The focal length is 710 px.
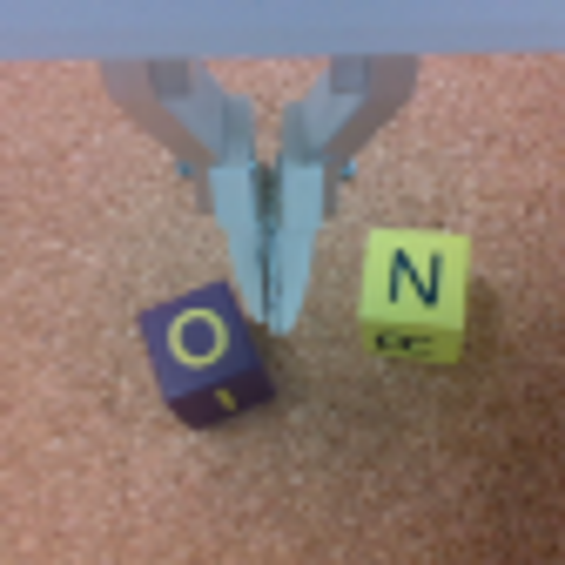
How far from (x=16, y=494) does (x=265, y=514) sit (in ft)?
0.298

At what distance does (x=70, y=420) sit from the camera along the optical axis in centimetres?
26.6

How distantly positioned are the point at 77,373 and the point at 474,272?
15.7 centimetres

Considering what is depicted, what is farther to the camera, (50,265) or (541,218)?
(50,265)

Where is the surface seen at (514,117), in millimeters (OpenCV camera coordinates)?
(94, -69, 297)

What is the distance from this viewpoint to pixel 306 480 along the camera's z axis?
244 mm

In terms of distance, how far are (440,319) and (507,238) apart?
0.064 meters

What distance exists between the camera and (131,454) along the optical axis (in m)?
0.257

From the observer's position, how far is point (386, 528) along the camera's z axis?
9.22 inches

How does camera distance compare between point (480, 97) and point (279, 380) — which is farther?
point (480, 97)

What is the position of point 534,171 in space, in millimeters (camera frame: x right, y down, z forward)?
(98, -45, 285)

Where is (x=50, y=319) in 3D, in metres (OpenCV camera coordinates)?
(-0.096, 0.015, 0.286)

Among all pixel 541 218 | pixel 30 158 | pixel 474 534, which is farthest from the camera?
pixel 30 158

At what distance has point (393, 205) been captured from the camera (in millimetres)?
287

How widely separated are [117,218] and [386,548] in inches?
6.71

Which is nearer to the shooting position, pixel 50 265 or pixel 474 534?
pixel 474 534

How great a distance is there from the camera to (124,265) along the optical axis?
0.292 metres

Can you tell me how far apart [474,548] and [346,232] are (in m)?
0.125

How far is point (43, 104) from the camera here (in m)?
0.337

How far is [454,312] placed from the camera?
0.229 m

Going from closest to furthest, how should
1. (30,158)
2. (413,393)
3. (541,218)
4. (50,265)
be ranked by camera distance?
(413,393) → (541,218) → (50,265) → (30,158)

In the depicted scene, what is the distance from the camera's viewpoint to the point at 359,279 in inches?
10.83

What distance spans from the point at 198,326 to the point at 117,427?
5.6 centimetres
